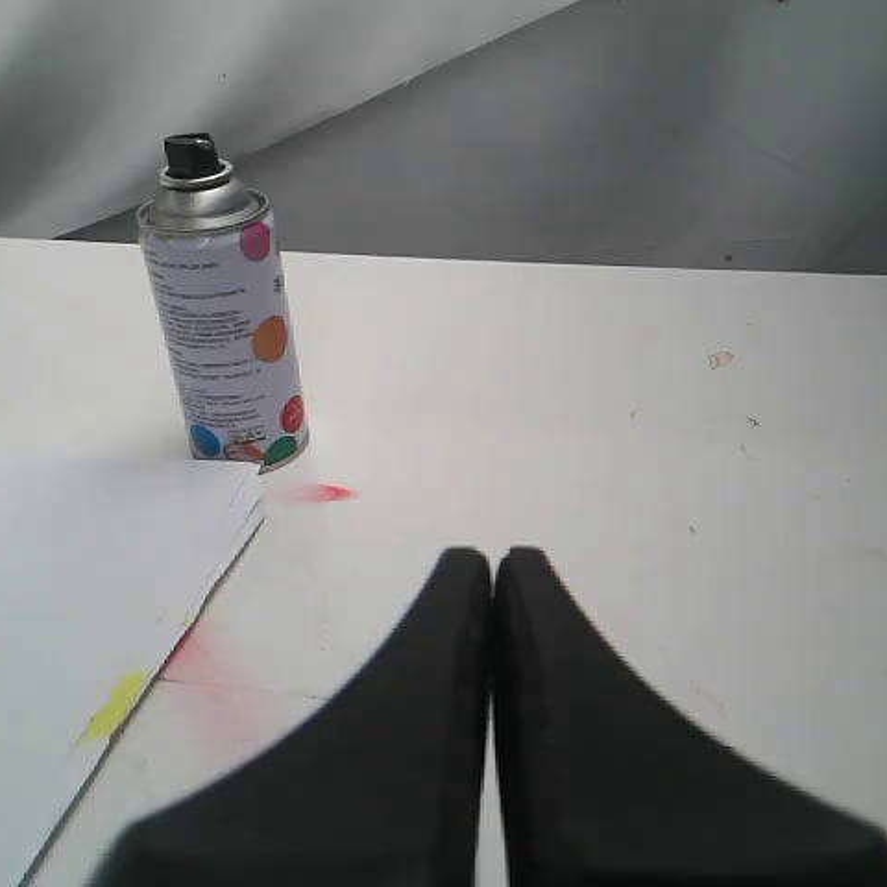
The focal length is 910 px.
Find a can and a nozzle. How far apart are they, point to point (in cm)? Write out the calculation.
Can: at (224, 331), depth ≈ 42.2 cm
Nozzle: at (189, 152), depth ≈ 39.5 cm
Difference across the image ≈ 7.5 cm
Depth difference = 42.2 − 39.5 = 2.7 cm
Distance = √(difference across the image² + depth difference²) = √(7.5² + 2.7²) = 8.0 cm
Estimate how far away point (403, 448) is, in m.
0.478
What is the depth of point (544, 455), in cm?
46.7
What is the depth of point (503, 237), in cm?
100.7
